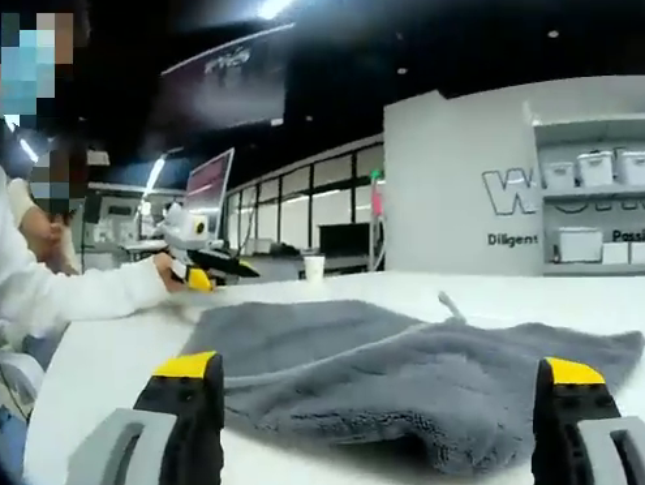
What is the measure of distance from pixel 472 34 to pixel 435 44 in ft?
1.212

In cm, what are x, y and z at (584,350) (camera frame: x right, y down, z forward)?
(25.0, 11.3, 16.4)

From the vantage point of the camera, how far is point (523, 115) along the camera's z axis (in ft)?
6.641

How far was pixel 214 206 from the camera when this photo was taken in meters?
0.711

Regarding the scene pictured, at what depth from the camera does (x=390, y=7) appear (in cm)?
153.0

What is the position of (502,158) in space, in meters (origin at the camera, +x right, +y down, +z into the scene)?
(1.758, -0.848, 2.233)

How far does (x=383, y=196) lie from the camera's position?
10.344ft

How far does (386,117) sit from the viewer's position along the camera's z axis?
3.164 m

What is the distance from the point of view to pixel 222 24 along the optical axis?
5.573ft

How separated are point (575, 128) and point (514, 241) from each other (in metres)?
1.244

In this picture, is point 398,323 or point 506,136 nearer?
point 398,323

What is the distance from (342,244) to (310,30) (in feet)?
9.529

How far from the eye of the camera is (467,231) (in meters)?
2.516

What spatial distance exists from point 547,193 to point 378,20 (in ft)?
6.385

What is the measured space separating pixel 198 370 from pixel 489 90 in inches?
130.20

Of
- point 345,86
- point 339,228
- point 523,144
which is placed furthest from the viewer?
point 339,228

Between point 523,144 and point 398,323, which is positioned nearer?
point 398,323

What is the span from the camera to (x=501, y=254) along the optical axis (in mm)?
2264

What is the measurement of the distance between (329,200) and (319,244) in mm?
838

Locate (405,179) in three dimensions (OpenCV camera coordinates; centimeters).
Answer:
(93.2, -72.0, 297.2)

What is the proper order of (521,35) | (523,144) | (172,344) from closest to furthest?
1. (172,344)
2. (521,35)
3. (523,144)

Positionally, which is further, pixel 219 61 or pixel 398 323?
pixel 219 61

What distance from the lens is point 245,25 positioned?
5.809ft
